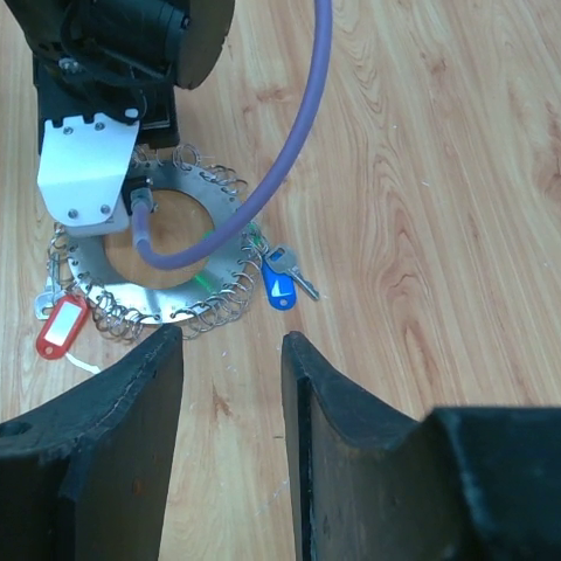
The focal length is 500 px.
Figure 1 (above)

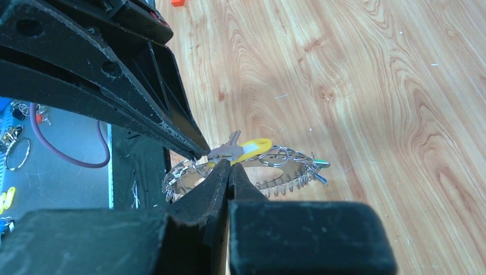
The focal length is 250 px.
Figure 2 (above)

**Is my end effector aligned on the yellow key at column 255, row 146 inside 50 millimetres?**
yes

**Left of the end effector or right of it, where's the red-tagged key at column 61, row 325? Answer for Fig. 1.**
left

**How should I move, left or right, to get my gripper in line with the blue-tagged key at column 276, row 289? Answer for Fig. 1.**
right

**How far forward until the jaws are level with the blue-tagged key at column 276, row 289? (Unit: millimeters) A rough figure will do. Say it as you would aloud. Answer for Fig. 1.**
one hundred sixty millimetres

